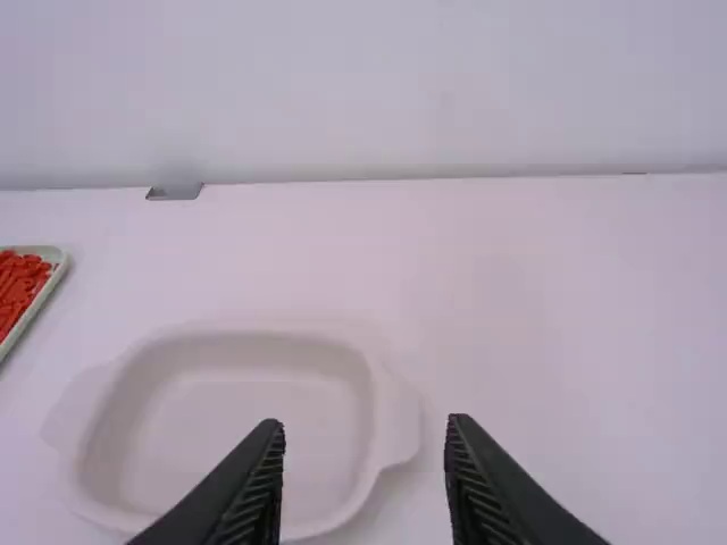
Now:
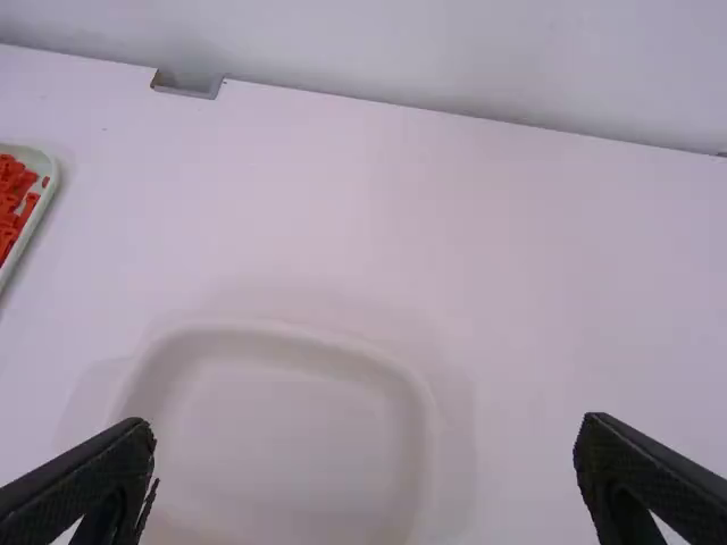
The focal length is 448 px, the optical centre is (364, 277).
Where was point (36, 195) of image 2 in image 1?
[48, 275]
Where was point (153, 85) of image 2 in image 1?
[148, 197]
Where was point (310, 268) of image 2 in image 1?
[276, 294]
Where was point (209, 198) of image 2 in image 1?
[190, 259]
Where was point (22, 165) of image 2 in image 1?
[39, 258]
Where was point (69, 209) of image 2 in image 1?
[75, 283]
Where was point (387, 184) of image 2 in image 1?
[338, 229]
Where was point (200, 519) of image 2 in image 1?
[179, 499]
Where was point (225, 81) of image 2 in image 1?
[205, 186]
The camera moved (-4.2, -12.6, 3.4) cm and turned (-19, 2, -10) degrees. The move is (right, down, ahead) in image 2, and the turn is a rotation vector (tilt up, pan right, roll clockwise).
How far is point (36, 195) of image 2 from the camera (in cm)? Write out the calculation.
In image 1: (48, 275)
Lens distortion: small
Corrected for the turn = (48, 275) rotated by (19, -2, 10) degrees = (16, 54)
Parallax in y = 54 - 195 = -141 px
Pixels from centre = 54 - 277 = -223 px
Depth = (focal length · move down - pixels from centre · move ahead) / parallax = (448 · (-12.6) - (-223) · 3.4) / (-141) = (-5644.8 - (-758.2)) / (-141) = -4886.6 / (-141) = 34.7 cm
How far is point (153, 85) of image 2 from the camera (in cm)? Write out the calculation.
In image 1: (148, 197)
Lens distortion: small
Corrected for the turn = (148, 197) rotated by (19, -2, 10) degrees = (130, -22)
Parallax in y = -22 - 85 = -107 px
Pixels from centre = -22 - 277 = -299 px
Depth = (focal length · move down - pixels from centre · move ahead) / parallax = (448 · (-12.6) - (-299) · 3.4) / (-107) = (-5644.8 - (-1016.6)) / (-107) = -4628.2 / (-107) = 43.3 cm
